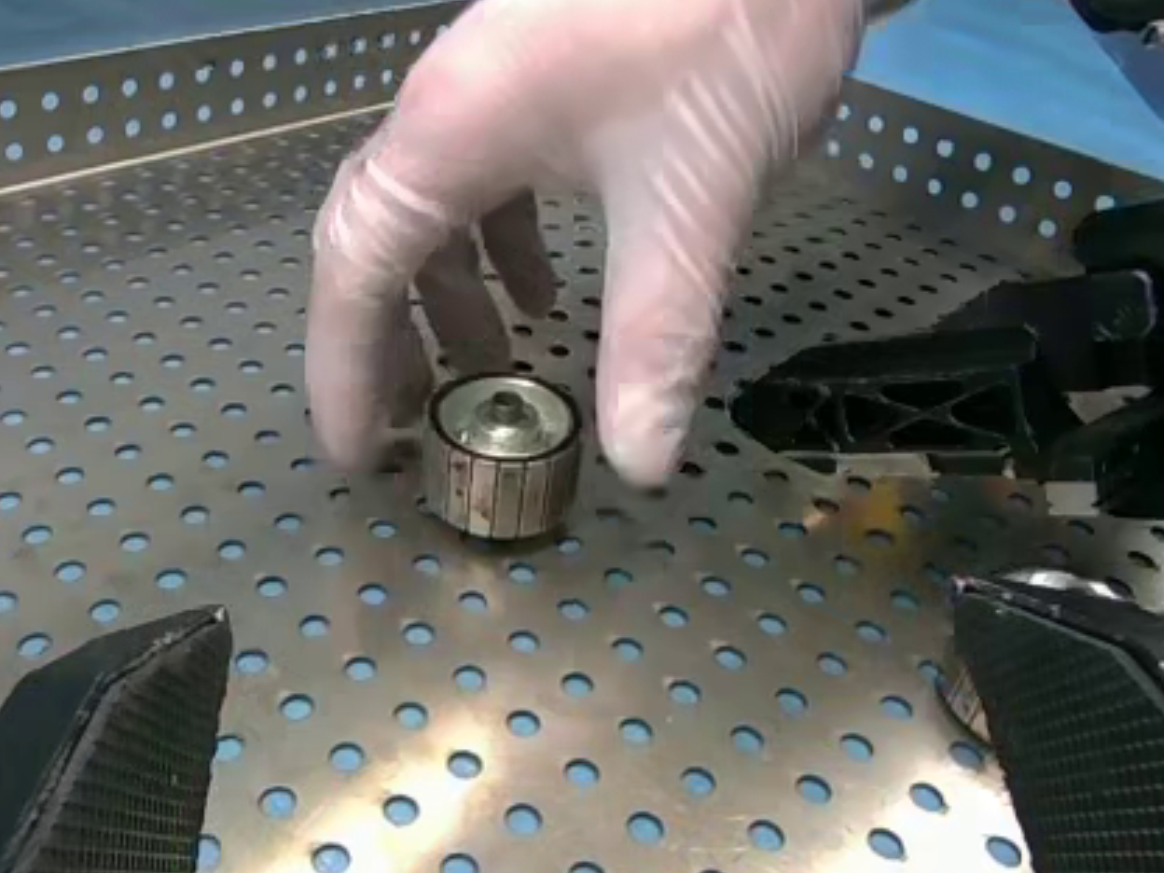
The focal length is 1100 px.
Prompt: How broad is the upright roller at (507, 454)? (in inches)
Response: Close to 1.3 in.

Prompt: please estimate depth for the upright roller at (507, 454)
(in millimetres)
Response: I'd estimate 232 mm.

